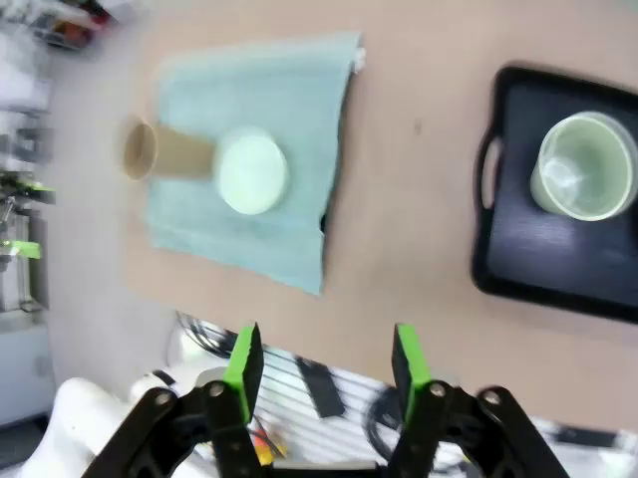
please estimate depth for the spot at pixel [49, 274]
Maybe 109.3 inches.
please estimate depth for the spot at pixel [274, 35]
Maybe 20.6 inches.
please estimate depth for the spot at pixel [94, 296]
Maybe 93.3 inches.
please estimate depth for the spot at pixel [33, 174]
Maybe 111.2 inches.
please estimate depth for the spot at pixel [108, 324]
Maybe 91.1 inches.
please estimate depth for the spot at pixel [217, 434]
Maybe 3.3 inches.
